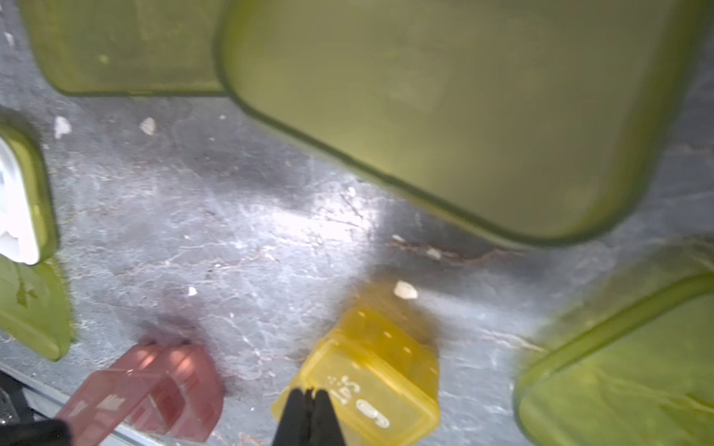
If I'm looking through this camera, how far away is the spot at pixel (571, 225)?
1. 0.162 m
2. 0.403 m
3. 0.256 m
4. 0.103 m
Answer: 4.
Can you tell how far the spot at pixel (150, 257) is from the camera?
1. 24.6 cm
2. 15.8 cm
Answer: 2.
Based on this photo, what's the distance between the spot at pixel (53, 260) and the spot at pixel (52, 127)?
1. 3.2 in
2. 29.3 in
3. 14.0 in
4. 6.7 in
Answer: 1.
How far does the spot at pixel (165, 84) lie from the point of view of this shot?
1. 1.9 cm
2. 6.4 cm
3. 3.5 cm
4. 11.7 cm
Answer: 4.
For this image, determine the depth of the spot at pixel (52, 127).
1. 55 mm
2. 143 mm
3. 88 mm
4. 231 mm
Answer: 2.
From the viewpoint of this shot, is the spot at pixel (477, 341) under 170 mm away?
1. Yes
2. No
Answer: 1.
